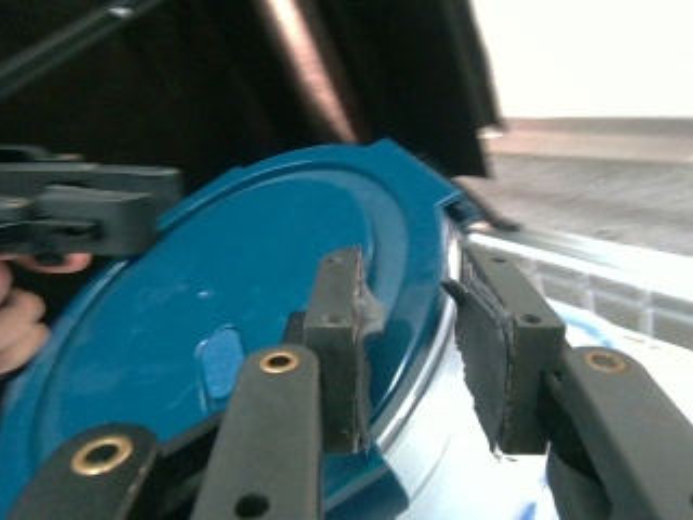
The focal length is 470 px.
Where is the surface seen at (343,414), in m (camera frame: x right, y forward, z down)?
(0.000, 0.076, 0.025)

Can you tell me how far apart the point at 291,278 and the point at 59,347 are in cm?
11.7

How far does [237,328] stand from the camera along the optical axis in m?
0.179

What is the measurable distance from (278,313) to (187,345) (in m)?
0.038

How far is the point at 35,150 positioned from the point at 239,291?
0.431ft

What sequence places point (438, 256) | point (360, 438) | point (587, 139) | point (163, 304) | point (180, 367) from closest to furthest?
point (360, 438)
point (438, 256)
point (180, 367)
point (163, 304)
point (587, 139)

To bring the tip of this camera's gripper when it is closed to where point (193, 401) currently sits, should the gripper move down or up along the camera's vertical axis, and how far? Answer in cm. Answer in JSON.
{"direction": "down", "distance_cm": 4.2}

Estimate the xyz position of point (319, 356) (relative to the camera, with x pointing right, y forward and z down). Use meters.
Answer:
(-0.004, 0.074, 0.015)

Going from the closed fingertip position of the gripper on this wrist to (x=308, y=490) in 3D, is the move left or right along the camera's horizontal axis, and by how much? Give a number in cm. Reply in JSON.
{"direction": "left", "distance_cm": 1.9}

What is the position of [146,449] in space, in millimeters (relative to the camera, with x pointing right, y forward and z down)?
(-23, 56, 22)

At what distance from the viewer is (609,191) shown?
56.95 inches

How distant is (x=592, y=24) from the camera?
4.738 feet

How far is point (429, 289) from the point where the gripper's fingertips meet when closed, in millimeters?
14

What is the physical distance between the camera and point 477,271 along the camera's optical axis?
0.090m

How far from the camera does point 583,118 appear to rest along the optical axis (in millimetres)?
1685

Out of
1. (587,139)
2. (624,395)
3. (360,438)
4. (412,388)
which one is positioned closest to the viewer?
(624,395)

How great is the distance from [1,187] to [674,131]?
183.4cm

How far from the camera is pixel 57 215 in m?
0.179

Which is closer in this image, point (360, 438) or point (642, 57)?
point (360, 438)

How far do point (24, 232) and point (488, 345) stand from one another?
174 mm

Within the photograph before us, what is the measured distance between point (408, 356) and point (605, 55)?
5.722 ft

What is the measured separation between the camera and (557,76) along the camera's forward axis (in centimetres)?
163.7

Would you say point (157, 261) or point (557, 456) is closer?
point (557, 456)

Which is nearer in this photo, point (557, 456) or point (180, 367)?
point (557, 456)

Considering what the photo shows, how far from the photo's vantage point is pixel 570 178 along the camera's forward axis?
5.105 ft

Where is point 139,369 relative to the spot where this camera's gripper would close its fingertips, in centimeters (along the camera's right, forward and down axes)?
(-9.4, 7.3, 3.6)

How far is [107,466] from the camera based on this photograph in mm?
54
